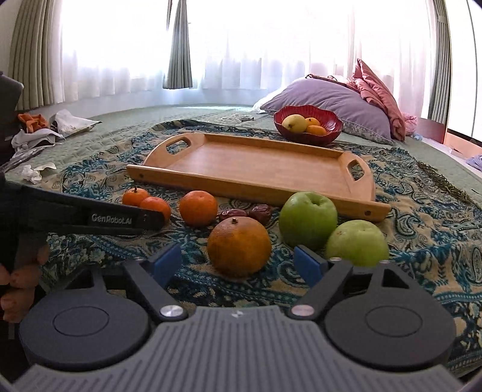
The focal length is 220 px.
Estimate the camera's range to point 60,161. In cm, please. -> 41.1 cm.
Taking 40 cm as the threshold, is the purple pillow at 325,99 beyond it from the camera? Write 1 for yes and 0 for no. -> 1
Report the depth value at point 212,55. In cm, please. -> 160.6 cm.
Need to know if point 194,129 is further from the camera than the wooden tray at 256,166. Write 1 for yes and 0 for no. -> 1
Does the red bowl at 331,121 lie farther from the camera than the large dull orange at 239,246? Write 1 for yes and 0 for no. -> 1
Need the closer of point 131,16 and point 57,198 to the camera. -> Point 57,198.
